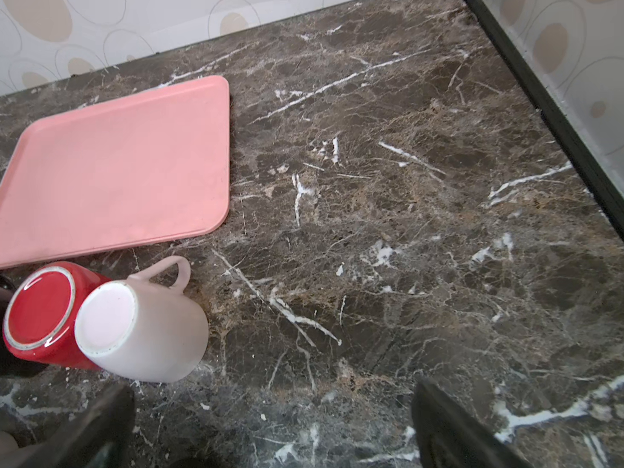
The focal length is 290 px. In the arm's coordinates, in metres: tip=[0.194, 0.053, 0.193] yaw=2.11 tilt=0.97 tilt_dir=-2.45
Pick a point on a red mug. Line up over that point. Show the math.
Red mug: pixel (44, 305)
Going straight down, the gripper lands at: (317, 398)
Gap right in the image ≈ -0.231 m
Gap up in the image ≈ 0.066 m
Image right, in the arm's axes = (cos(yaw), sin(yaw)) = (cos(2.11), sin(2.11)) = (-0.513, 0.858)
Image up, in the arm's axes = (-sin(yaw), cos(yaw)) = (-0.858, -0.513)
Move = gap right × image right + gap up × image up = -0.231 × (-0.513, 0.858) + 0.066 × (-0.858, -0.513) = (0.062, -0.232) m
New position = tip + move = (0.194, 0.053) + (0.062, -0.232) = (0.256, -0.179) m
Distance to move = √(0.062² + (-0.232)²) = 0.240 m
Lined up before the move (within 0.02 m)? 0.240 ≥ 0.02, so no
